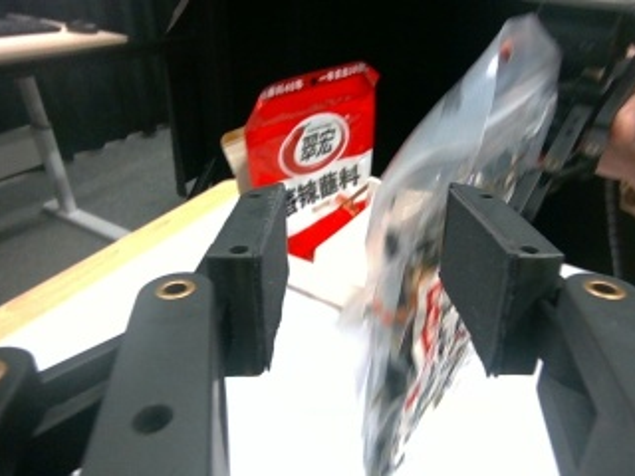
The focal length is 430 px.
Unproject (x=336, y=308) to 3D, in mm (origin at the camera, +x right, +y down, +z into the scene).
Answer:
(21, 75, 458)

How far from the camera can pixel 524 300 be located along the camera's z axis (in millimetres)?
75

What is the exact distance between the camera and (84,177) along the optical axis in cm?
216.2

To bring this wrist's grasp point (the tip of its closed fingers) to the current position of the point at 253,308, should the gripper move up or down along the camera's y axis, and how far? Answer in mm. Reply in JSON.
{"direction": "down", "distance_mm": 18}

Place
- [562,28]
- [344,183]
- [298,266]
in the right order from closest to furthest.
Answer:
[562,28], [298,266], [344,183]

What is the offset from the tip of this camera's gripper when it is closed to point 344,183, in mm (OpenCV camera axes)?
(21, -58, 385)

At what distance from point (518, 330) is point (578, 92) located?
0.21m

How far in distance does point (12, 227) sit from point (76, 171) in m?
0.53

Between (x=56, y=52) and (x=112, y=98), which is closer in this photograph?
(x=56, y=52)

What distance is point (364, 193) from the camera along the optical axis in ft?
1.69

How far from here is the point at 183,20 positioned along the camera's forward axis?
1392 millimetres

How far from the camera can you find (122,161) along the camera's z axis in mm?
2348

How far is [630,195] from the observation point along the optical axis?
32.4 centimetres

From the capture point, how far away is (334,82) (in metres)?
0.42

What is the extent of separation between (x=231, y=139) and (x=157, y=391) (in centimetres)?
39.3

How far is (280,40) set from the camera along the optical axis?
48.98 inches

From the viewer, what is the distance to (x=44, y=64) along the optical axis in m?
1.07

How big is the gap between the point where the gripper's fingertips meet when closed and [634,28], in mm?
218

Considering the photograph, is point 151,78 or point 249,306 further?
point 151,78

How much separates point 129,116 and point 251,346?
275.9cm

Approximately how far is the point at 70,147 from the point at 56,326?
222.5 cm

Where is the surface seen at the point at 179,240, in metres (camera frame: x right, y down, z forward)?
(-0.176, 0.004, 0.563)

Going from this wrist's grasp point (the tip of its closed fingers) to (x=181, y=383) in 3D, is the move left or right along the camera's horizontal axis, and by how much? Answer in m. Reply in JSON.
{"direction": "left", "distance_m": 0.027}

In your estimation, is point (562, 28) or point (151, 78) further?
point (151, 78)

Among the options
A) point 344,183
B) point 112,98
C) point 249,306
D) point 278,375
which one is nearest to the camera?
point 249,306

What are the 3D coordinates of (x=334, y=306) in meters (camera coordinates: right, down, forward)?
(0.019, 0.073, 0.461)

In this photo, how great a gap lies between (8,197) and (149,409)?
235.1cm
